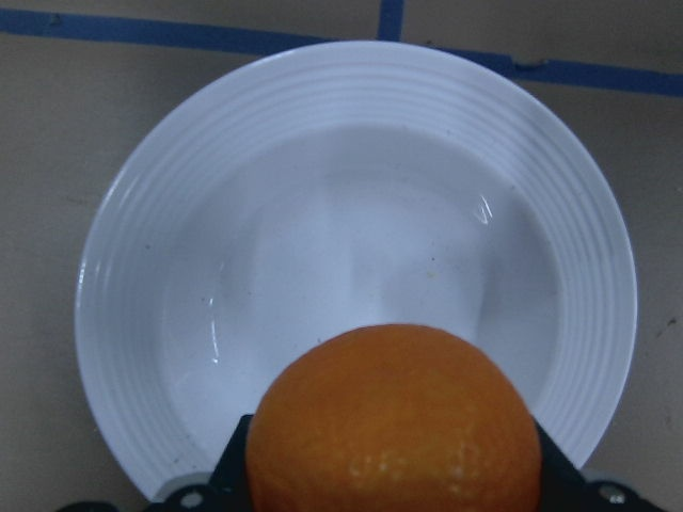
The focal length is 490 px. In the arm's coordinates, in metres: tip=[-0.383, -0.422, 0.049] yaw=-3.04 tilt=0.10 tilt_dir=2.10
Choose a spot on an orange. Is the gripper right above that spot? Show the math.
Orange: at (395, 418)
Spot straight below the gripper: (367, 366)
Error right in the image ≈ -0.002 m
Error up in the image ≈ 0.029 m, ignoring height (the point only appears below the landing spot because of the viewpoint)
Image right, in the arm's axes = (cos(yaw), sin(yaw)) = (cos(-3.04), sin(-3.04)) = (-0.995, -0.101)
Image up, in the arm's axes = (-sin(yaw), cos(yaw)) = (0.101, -0.995)
Move = error right × image right + error up × image up = -0.002 × (-0.995, -0.101) + 0.029 × (0.101, -0.995) = (0.005, -0.029) m
Target = tip + move = (-0.383, -0.422) + (0.005, -0.029) = (-0.378, -0.451) m
Length of the move = √(0.005² + (-0.029)²) = 0.029 m
Lined up (within 0.02 m)? 0.029 ≥ 0.02, so no
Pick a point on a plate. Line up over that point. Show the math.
Plate: at (339, 187)
Spot straight below the gripper: (367, 366)
Error right in the image ≈ -0.011 m
Error up in the image ≈ 0.078 m
Image right, in the arm's axes = (cos(yaw), sin(yaw)) = (cos(-3.04), sin(-3.04)) = (-0.995, -0.101)
Image up, in the arm's axes = (-sin(yaw), cos(yaw)) = (0.101, -0.995)
Move = error right × image right + error up × image up = -0.011 × (-0.995, -0.101) + 0.078 × (0.101, -0.995) = (0.019, -0.076) m
Target = tip + move = (-0.383, -0.422) + (0.019, -0.076) = (-0.364, -0.498) m
Length of the move = √(0.019² + (-0.076)²) = 0.078 m
Lined up before moving (within 0.02 m)? 0.078 ≥ 0.02, so no
